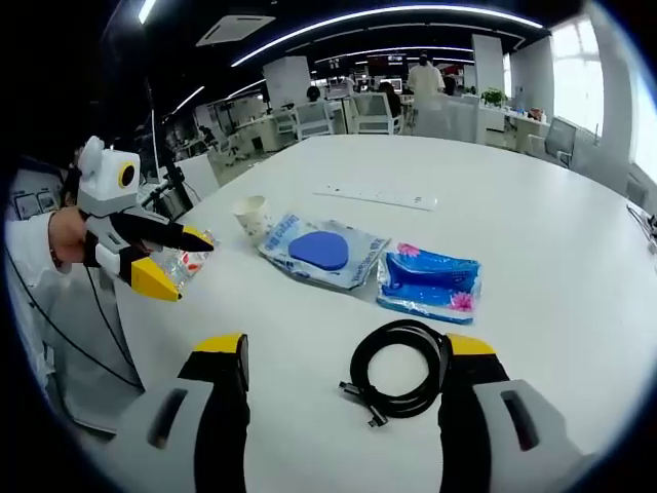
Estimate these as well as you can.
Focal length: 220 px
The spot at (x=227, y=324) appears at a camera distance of 10.7 in.
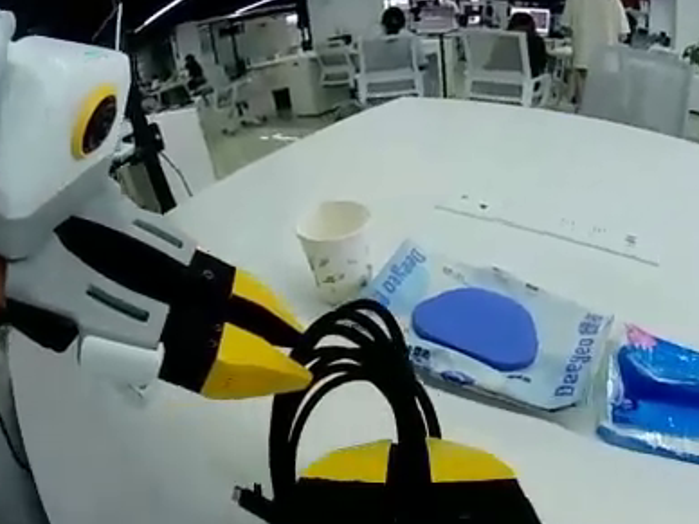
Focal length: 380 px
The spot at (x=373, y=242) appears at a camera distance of 17.6 in.
